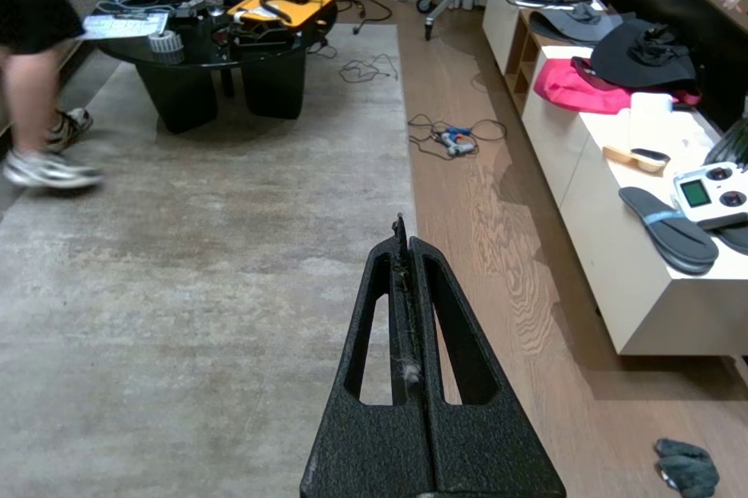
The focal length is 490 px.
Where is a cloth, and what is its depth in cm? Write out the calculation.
Position in the image: (688, 470)
Opposite edges: (668, 485), (703, 448)
Span in pixels = sqrt((703 - 668)^2 + (485 - 448)^2) = 51 px
Physical span: about 11.7 cm
Distance from the camera = focal length * physical span / span in pixels = 490 * 11.7 / 51 = 112.4 cm
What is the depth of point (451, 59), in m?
2.57
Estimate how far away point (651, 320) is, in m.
1.13
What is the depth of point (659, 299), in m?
1.08
